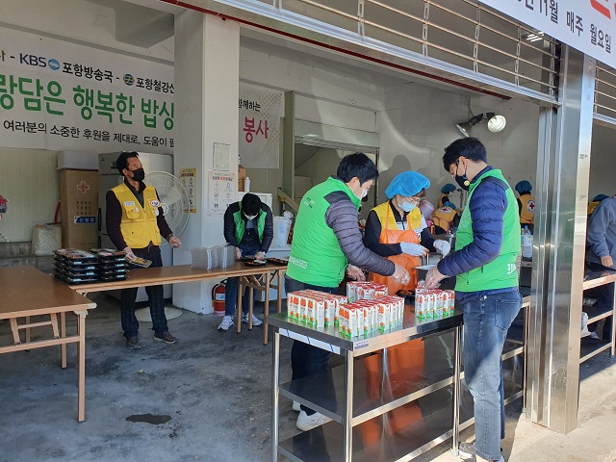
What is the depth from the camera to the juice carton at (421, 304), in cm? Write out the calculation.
Edge pixels: (421, 292), (420, 318)
Physical size across the view ≈ 13.2 cm
Size in pixels = √((421 - 420)² + (318 - 292)²) = 26 px
Focal length ≈ 460 px
Distance = focal length × physical size / size in pixels = 460 × 13.2 / 26 = 233.5 cm
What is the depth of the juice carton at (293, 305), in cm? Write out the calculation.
Edge pixels: (293, 293), (292, 318)
Physical size across the view ≈ 12.1 cm
Size in pixels = √((293 - 292)² + (318 - 293)²) = 25 px
Distance = focal length × physical size / size in pixels = 460 × 12.1 / 25 = 222.6 cm
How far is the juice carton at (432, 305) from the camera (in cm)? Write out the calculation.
Edge pixels: (431, 290), (431, 317)
Physical size across the view ≈ 13.6 cm
Size in pixels = 317 - 290 = 27 px
Distance = focal length × physical size / size in pixels = 460 × 13.6 / 27 = 231.7 cm
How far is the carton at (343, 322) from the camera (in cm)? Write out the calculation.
Edge pixels: (343, 304), (344, 335)
Physical size across the view ≈ 13.3 cm
Size in pixels = √((344 - 343)² + (335 - 304)²) = 31 px
Distance = focal length × physical size / size in pixels = 460 × 13.3 / 31 = 197.4 cm
